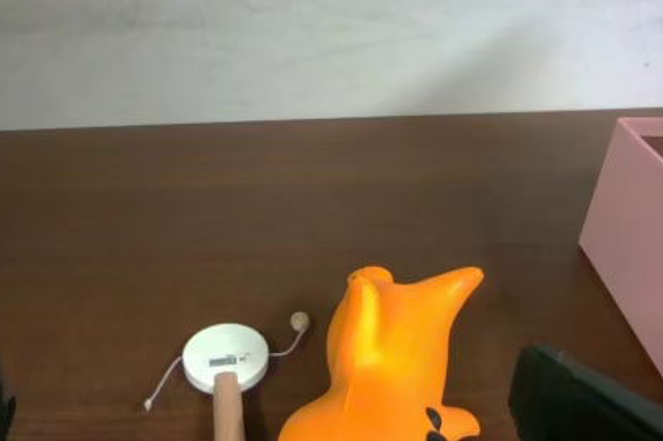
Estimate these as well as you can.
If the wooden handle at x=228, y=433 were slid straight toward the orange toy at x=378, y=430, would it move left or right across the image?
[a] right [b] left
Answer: [a] right
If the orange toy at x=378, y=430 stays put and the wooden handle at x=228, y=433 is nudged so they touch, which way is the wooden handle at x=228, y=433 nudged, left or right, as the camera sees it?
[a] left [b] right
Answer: [b] right
